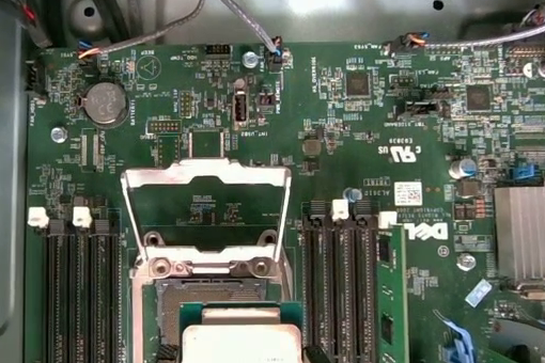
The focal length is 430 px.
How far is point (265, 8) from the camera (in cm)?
22.3
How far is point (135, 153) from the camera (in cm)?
20.7
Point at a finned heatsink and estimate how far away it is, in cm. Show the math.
Pixel: (524, 232)
Edge pixels: (523, 186), (525, 279)
Size in the image = sqrt((525 - 523)**2 + (279 - 186)**2) = 93 px
True size ~ 4.2 cm
Depth = focal length * true size / size in the image = 430 * 4.2 / 93 = 19.4 cm
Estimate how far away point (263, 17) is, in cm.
22.3
